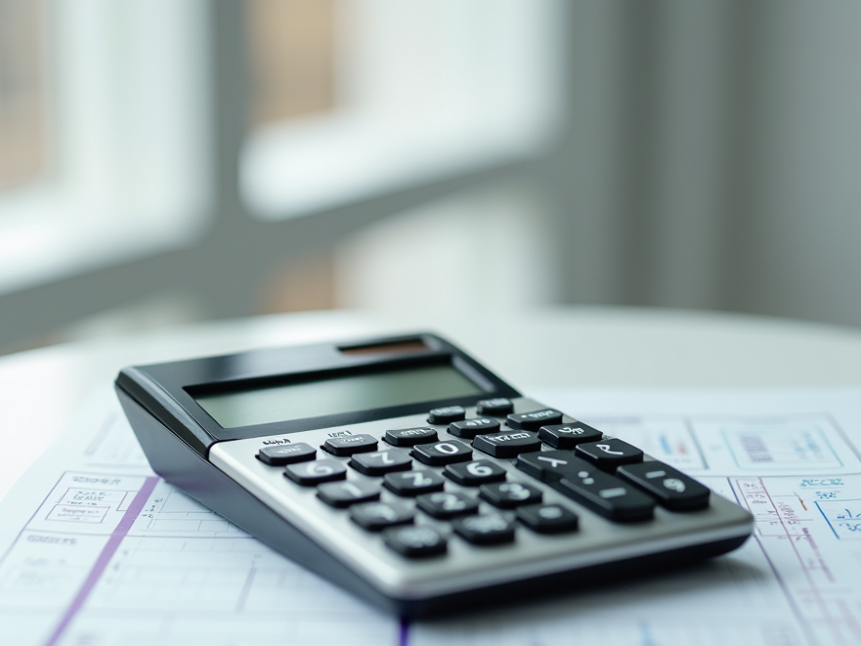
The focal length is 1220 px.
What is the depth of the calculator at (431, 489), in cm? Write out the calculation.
Endpoints: (116, 382), (749, 533)
Real span ≈ 22.0 cm
Span in pixels = √((749 − 116)² + (533 − 382)²) = 651 px
Distance = focal length × real span ÷ span in pixels = 1220 × 22.0 ÷ 651 = 41.2 cm
